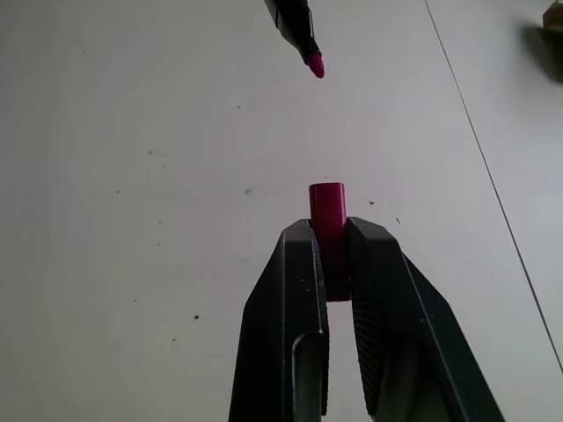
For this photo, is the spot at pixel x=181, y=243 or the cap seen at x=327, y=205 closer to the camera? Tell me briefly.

The cap seen at x=327, y=205 is in front.

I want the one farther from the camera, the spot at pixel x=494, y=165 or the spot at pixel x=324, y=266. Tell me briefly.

Probably the spot at pixel x=494, y=165.

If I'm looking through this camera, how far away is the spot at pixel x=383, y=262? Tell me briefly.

It's roughly 7.1 centimetres from the lens.

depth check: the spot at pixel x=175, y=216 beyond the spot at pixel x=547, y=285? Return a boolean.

False

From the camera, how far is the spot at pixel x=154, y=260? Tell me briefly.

Around 17.0 centimetres.

